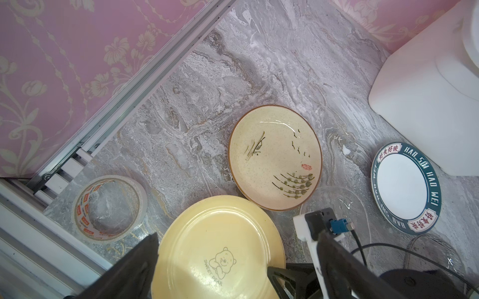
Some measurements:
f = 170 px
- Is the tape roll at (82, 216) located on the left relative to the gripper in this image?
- Yes
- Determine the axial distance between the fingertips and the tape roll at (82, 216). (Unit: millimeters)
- It's 108 mm.
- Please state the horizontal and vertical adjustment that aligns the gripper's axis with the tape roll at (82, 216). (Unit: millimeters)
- You'd move 220 mm to the left and 101 mm down.
